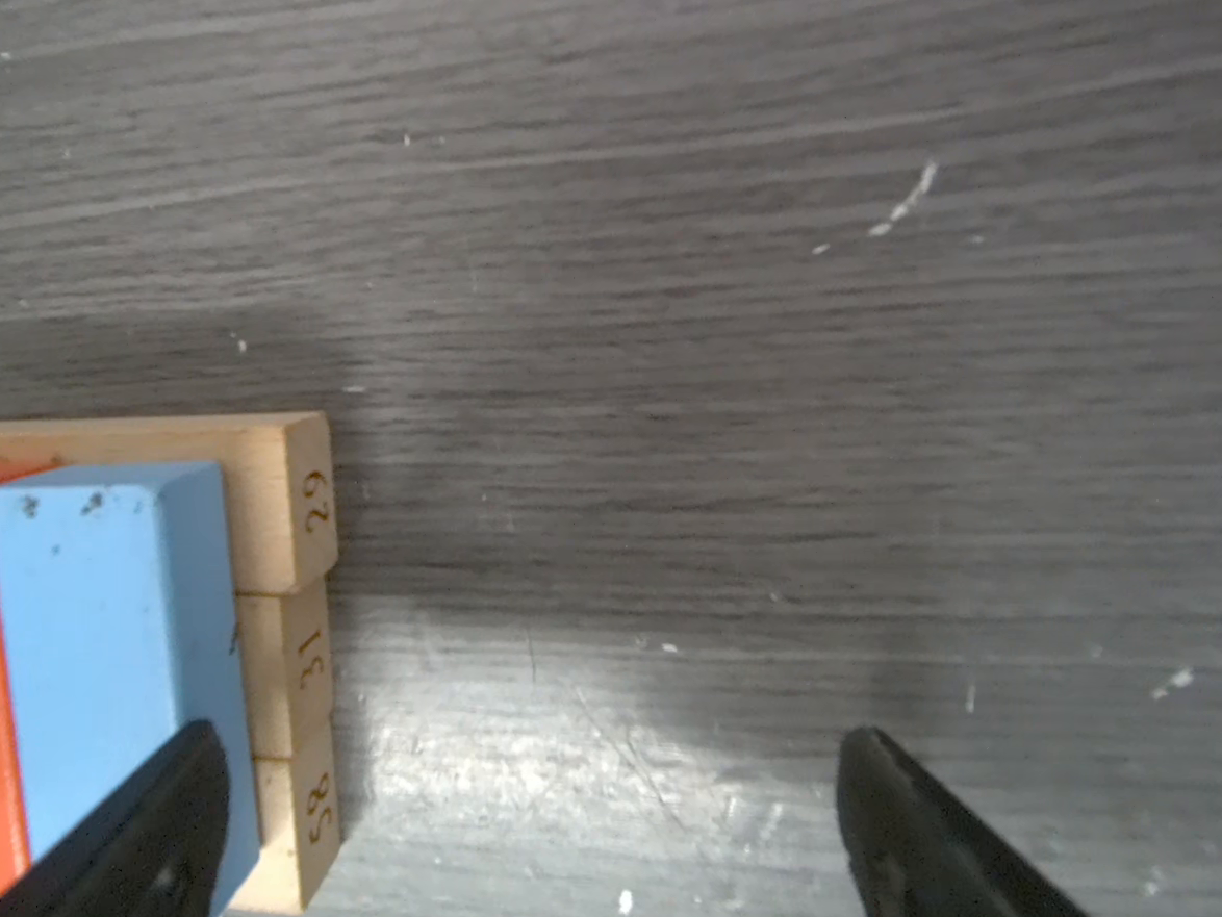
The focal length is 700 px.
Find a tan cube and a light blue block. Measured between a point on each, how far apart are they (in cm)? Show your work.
Tan cube: at (294, 783), depth ≈ 11.2 cm
Light blue block: at (120, 627), depth ≈ 9.7 cm
Gap across the image ≈ 3.4 cm
Depth gap = 11.2 - 9.7 = 1.5 cm
Distance = √(gap across the image² + depth gap²) = √(3.4² + 1.5²) = 3.7 cm
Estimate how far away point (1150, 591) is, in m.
0.095
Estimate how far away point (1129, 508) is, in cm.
9.5
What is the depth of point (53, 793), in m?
0.102
